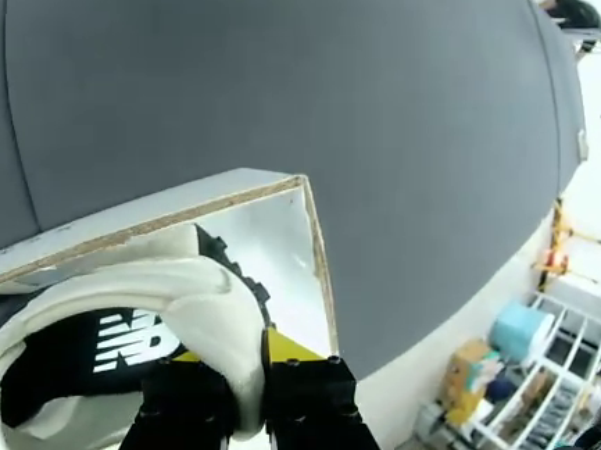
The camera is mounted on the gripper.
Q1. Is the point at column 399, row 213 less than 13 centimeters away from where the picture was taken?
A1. no

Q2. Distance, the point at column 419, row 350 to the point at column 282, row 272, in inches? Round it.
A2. 81 inches

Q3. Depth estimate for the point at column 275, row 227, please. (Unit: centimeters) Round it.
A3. 14 centimeters

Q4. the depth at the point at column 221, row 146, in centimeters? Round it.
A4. 21 centimeters

